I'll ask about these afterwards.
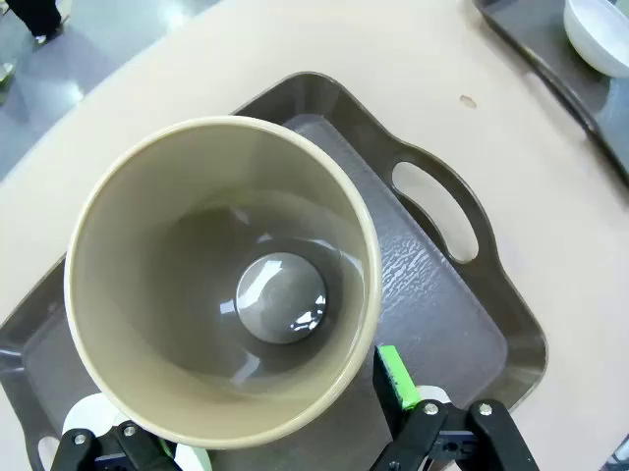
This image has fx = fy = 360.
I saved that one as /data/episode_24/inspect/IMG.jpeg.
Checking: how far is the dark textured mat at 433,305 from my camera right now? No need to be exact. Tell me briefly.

Estimated at 9 in.

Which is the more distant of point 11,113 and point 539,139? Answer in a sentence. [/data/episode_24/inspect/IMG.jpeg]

Point 11,113 is deeper.

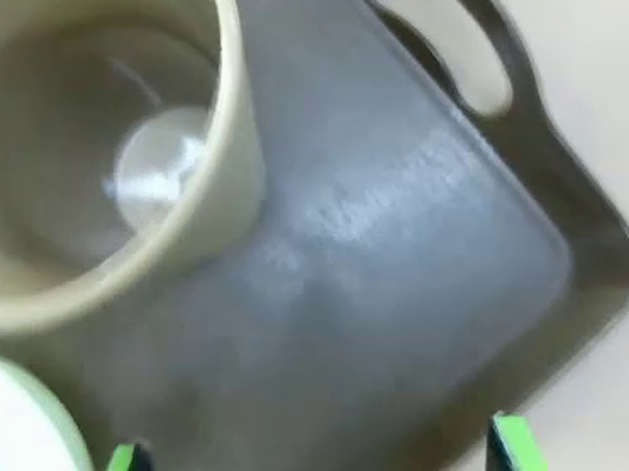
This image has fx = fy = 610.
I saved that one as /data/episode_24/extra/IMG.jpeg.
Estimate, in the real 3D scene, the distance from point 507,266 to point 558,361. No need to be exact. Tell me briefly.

Somewhere around 2 in.

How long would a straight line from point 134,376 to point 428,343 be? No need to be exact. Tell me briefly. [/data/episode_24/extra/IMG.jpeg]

Roughly 5 in.

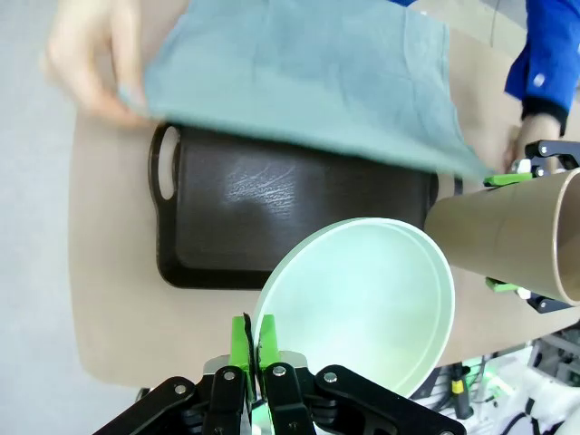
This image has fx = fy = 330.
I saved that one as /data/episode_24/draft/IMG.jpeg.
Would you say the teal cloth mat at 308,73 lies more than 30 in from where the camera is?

no

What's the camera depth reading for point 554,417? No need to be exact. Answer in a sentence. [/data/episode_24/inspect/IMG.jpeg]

The depth is 9 in.

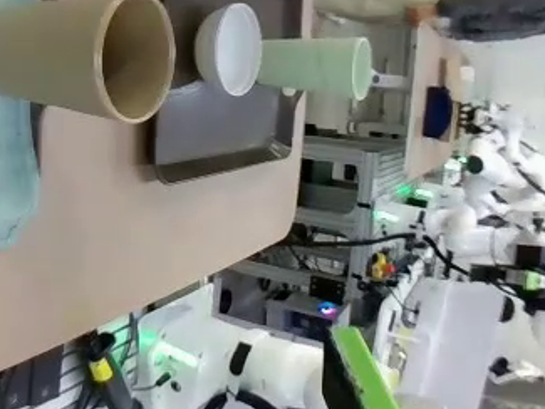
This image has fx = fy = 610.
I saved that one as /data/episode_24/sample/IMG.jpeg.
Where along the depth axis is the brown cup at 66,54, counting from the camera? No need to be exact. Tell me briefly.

About 14 in.

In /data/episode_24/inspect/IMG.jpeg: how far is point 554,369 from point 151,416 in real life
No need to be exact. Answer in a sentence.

I get 11 in.

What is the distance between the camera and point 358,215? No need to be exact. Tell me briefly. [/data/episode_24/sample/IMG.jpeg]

96 in.

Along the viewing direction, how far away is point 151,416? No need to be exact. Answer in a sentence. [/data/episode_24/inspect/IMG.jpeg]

Point 151,416 sits about 3 in away.

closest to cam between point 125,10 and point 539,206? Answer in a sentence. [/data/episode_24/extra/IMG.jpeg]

Point 125,10 sits closer.

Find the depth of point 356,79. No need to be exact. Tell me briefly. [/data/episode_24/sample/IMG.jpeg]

Roughly 34 in from the viewpoint.

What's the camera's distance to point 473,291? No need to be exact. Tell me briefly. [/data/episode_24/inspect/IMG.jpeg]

Looks like 9 in.

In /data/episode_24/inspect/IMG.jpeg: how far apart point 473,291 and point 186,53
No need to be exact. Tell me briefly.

approx 13 in

